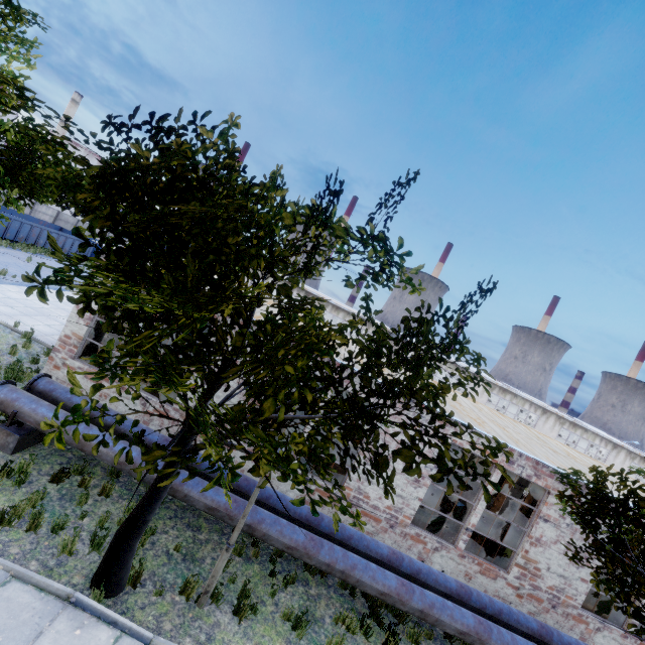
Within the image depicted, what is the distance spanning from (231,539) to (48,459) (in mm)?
5286

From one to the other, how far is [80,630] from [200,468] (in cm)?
361

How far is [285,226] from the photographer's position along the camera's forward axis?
584 centimetres

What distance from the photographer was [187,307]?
325 cm

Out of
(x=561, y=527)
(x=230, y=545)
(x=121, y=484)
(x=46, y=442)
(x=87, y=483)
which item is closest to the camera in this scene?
(x=46, y=442)

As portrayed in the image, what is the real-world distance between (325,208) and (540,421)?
124 feet

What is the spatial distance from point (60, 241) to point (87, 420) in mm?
38797

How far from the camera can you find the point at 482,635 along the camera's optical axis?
742 centimetres

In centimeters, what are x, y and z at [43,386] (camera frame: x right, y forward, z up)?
(-736, 852, -169)

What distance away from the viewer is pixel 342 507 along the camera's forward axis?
3.55m

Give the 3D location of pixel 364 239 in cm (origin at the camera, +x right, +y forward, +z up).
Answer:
(59, 455, 117)

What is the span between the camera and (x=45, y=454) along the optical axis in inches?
315

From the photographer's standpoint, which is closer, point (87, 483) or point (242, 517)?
point (242, 517)

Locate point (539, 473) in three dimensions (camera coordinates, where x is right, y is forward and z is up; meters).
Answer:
(7.21, 10.71, -5.00)

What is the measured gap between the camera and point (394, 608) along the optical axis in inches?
324

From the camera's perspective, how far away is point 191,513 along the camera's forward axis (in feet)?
27.5

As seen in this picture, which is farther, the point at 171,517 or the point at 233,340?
the point at 171,517

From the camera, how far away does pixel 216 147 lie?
3.95 m

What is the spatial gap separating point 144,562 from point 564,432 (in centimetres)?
6013

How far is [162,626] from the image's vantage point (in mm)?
5617

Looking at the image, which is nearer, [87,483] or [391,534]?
[87,483]

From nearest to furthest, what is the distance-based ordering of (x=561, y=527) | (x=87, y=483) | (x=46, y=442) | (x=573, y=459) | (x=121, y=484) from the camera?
1. (x=46, y=442)
2. (x=87, y=483)
3. (x=121, y=484)
4. (x=561, y=527)
5. (x=573, y=459)

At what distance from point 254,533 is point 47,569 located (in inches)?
147
